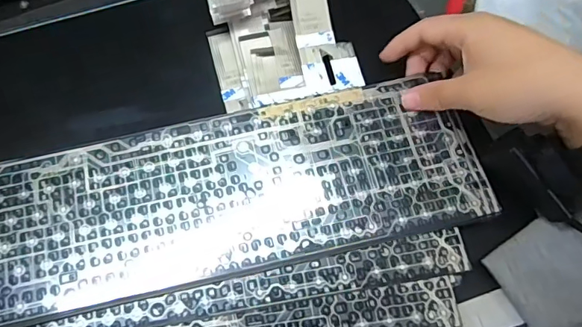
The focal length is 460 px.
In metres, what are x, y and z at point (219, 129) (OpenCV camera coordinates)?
(-0.056, -0.027, 0.358)

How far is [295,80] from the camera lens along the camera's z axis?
0.381 metres

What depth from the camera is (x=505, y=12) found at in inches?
17.73

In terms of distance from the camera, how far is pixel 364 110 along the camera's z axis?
0.374m

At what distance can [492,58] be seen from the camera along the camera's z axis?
1.068 feet

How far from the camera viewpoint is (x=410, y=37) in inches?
14.60

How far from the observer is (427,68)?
39.4 centimetres

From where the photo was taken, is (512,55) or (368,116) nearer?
(512,55)

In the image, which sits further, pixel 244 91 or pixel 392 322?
pixel 244 91

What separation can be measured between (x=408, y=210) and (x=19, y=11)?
390 mm

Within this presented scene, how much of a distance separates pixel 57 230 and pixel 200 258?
107 millimetres

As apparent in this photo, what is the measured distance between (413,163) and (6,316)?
1.023 ft

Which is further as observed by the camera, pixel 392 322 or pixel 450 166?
pixel 450 166

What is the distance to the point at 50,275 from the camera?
0.312 metres

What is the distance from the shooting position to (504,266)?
1.130 ft

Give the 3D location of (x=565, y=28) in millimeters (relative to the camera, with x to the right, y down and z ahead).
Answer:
(251, -124, 444)

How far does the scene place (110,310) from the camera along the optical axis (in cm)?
30.7

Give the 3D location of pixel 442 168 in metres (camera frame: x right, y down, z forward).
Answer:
(0.115, 0.004, 0.361)

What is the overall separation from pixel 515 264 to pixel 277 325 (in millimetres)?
178

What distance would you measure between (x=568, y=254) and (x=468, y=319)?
9.2 centimetres

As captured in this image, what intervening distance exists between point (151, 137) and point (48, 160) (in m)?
0.080
